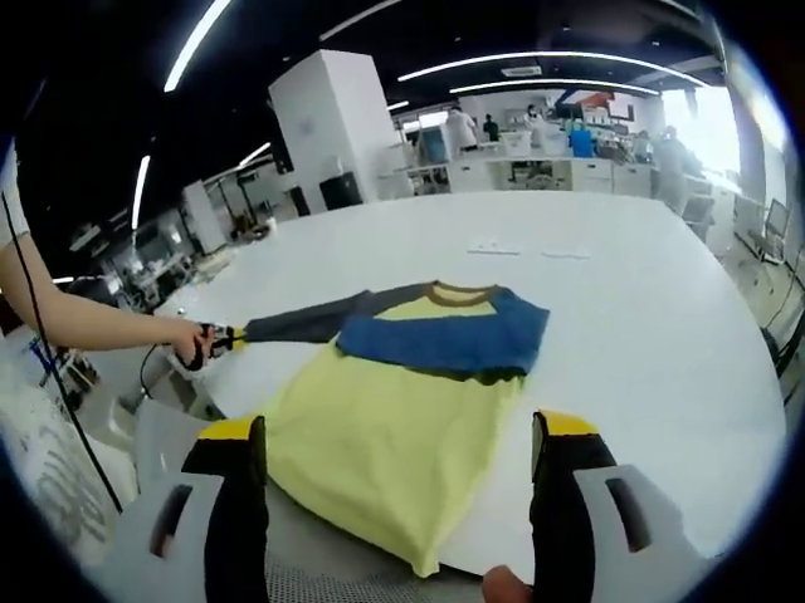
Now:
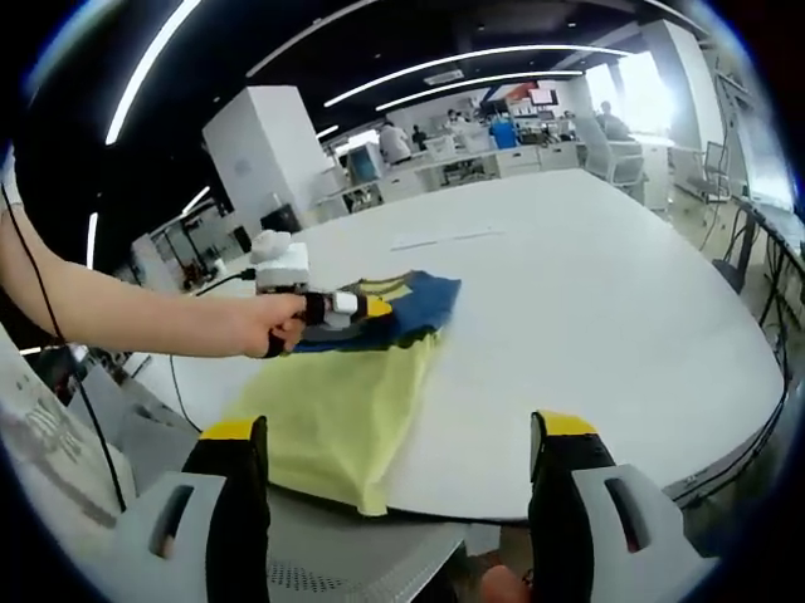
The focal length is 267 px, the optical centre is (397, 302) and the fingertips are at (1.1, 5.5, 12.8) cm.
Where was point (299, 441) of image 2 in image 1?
[349, 474]
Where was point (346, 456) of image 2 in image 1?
[405, 507]
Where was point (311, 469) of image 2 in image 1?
[361, 510]
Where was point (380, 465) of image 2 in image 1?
[445, 526]
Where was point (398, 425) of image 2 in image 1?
[469, 481]
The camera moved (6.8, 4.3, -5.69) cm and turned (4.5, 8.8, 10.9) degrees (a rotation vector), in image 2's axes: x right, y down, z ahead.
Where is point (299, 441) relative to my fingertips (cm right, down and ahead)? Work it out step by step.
Match in image 1: (349, 474)
Lens distortion: too large to triangulate
Depth ≈ 27.6 cm
Right of the camera ≈ -11.7 cm
Down from the camera ≈ 16.8 cm
From the fingertips = (right, down, depth) - fingertips = (-11.7, 16.8, 27.6) - (1.1, 5.5, 12.8) = (-12.8, 11.3, 14.8) cm
If I closed now, would that point be between the fingertips? no
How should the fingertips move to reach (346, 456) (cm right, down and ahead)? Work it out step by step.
Match in image 1: (405, 507)
Lens distortion: too large to triangulate
Depth ≈ 23.2 cm
Right of the camera ≈ -5.1 cm
Down from the camera ≈ 15.4 cm
From the fingertips = (right, down, depth) - fingertips = (-5.1, 15.4, 23.2) - (1.1, 5.5, 12.8) = (-6.2, 9.9, 10.4) cm
If I closed now, would that point be between the fingertips? no
